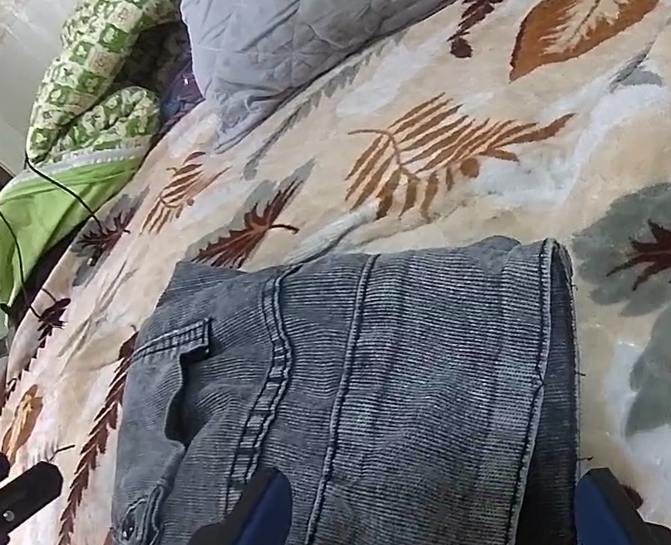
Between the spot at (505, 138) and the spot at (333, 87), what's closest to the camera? The spot at (505, 138)
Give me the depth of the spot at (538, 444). 14.2 centimetres
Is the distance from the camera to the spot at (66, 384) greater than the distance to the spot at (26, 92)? No
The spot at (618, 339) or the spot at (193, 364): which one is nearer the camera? The spot at (618, 339)
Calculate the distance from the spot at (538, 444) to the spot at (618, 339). 5.4 centimetres
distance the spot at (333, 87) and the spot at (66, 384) 40.2 centimetres
